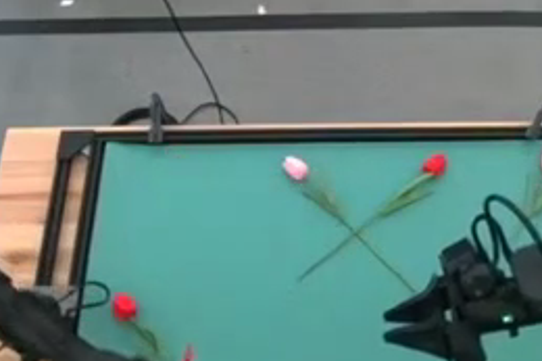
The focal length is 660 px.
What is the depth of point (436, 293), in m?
0.77
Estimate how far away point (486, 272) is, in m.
0.67
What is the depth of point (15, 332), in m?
0.67
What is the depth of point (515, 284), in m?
0.72
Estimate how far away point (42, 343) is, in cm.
67.9
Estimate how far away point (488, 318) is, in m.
0.72
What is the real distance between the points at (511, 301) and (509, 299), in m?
0.004
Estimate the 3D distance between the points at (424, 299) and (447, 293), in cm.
2.7
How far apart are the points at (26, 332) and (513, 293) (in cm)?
50.7
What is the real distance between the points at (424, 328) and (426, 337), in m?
0.02
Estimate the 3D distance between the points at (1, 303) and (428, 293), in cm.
45.3
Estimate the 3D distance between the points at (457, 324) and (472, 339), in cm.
2.6
